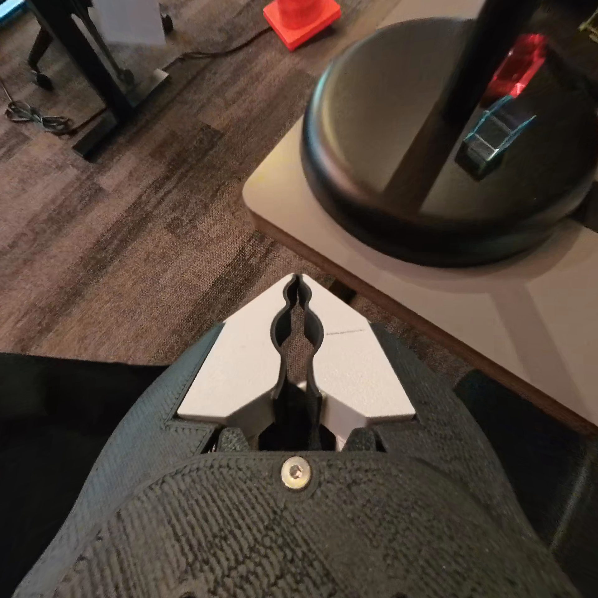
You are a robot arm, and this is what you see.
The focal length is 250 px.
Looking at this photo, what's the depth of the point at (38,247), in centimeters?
Looks like 99.5 centimeters.

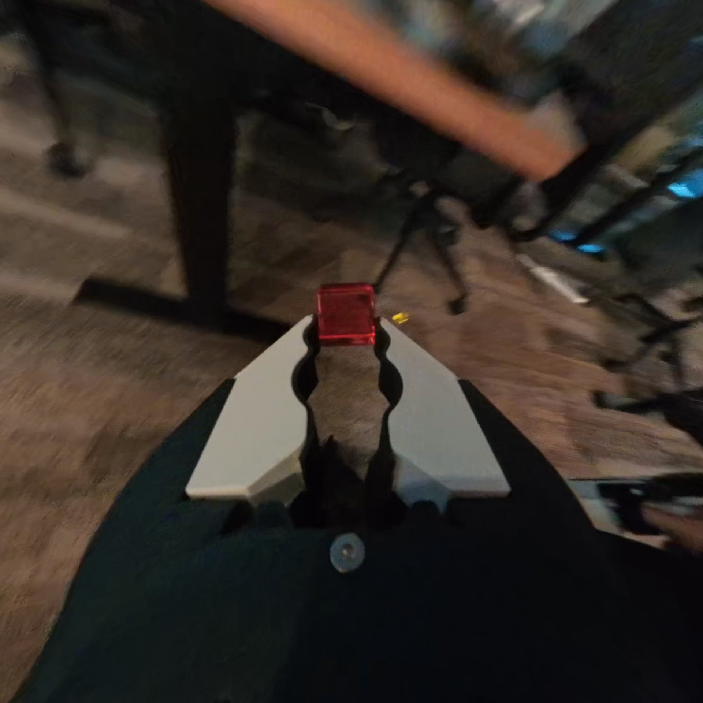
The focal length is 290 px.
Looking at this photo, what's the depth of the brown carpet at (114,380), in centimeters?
Looks like 66.2 centimeters.

